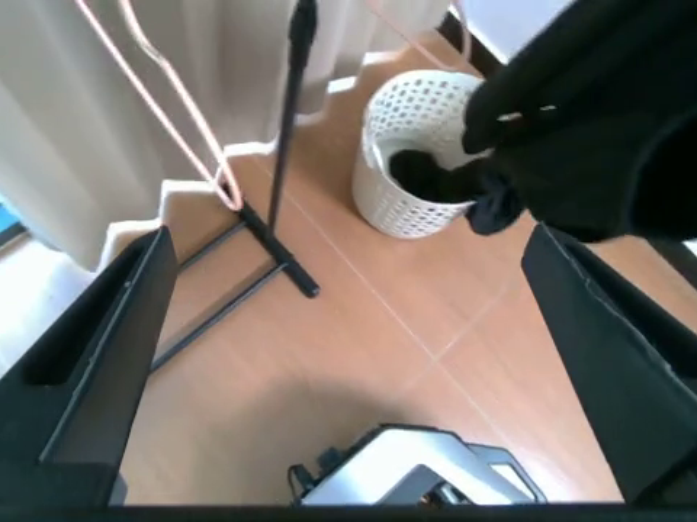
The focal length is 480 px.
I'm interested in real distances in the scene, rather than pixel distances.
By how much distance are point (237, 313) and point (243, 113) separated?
51.8cm

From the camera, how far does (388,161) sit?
1.474 metres

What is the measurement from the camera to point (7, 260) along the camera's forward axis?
3.682 feet

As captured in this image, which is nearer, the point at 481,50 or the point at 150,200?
the point at 150,200

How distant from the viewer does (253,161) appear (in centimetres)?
137.1

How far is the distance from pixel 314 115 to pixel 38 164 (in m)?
0.850

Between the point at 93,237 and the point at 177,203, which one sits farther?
the point at 177,203

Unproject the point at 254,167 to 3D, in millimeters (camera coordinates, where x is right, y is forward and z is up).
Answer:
(-275, 1367, 274)

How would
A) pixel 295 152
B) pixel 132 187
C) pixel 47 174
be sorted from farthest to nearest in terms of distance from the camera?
pixel 295 152 > pixel 132 187 > pixel 47 174

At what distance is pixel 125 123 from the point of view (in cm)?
88.1

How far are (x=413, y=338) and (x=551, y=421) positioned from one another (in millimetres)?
434

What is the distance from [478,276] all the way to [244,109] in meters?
0.811

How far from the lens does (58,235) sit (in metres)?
0.929

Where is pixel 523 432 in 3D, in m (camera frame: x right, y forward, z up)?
(0.466, 1.303, -0.461)

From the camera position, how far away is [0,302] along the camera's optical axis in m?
1.093

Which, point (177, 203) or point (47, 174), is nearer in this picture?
point (47, 174)

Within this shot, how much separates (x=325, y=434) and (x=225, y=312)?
1.322 ft

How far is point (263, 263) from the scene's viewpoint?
128.9 cm

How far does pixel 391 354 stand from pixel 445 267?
1.016 feet

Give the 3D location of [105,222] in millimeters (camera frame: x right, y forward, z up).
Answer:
(-598, 1126, 96)

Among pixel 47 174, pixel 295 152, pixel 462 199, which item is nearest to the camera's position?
pixel 47 174

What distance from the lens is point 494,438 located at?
1.285 metres

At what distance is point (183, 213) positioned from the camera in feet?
4.179
